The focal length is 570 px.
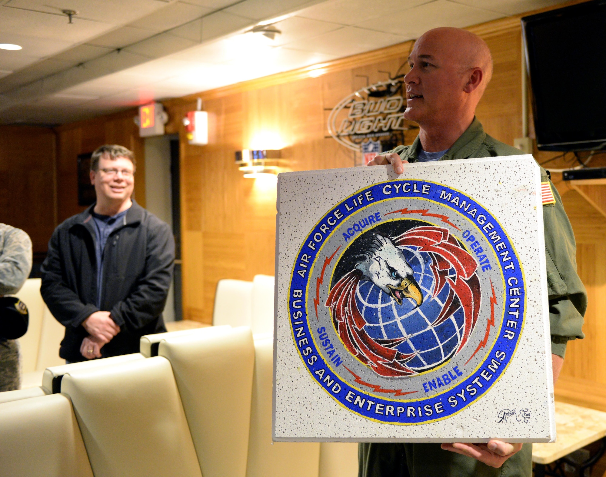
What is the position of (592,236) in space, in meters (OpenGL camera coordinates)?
(1.72, 0.01, -3.38)

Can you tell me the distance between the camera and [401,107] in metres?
4.28

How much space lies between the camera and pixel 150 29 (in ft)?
15.1

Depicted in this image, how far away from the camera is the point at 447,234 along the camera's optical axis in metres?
1.03

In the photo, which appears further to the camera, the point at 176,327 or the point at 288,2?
the point at 176,327

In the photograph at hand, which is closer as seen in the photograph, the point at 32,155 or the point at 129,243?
the point at 129,243

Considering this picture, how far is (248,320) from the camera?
406 cm

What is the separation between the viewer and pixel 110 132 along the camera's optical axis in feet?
25.1

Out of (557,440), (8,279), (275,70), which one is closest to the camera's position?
(8,279)

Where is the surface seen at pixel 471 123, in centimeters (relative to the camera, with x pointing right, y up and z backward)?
(37, 25, -126)

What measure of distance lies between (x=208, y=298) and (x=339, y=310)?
18.1ft

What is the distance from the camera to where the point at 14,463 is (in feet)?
4.39

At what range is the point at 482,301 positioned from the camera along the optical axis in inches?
39.2

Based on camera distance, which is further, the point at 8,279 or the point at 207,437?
the point at 8,279

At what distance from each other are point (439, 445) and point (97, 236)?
1.81m

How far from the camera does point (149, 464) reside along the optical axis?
164cm

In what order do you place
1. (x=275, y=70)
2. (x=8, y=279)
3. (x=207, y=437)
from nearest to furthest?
(x=207, y=437)
(x=8, y=279)
(x=275, y=70)

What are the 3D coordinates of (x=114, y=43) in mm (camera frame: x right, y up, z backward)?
(-1653, 1710, -4980)

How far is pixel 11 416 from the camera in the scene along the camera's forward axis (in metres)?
1.35

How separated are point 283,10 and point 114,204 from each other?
1879 mm

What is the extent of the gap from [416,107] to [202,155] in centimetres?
543

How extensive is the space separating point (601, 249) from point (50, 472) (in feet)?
10.2

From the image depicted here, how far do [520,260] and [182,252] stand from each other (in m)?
6.03
